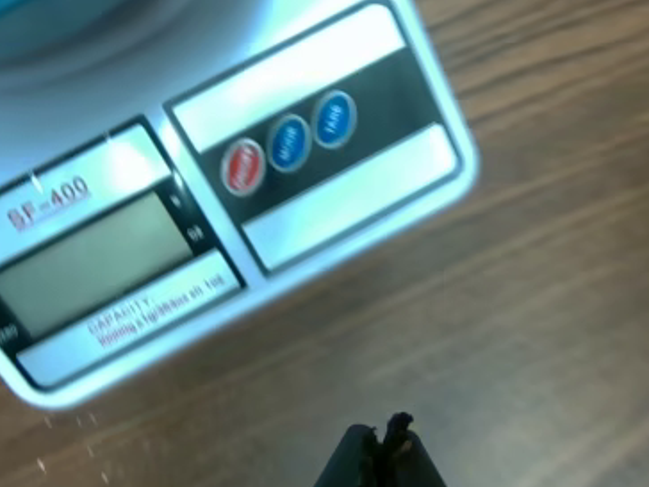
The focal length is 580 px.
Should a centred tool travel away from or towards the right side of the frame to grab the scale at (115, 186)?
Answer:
away from
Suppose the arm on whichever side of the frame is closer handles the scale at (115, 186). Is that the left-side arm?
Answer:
yes
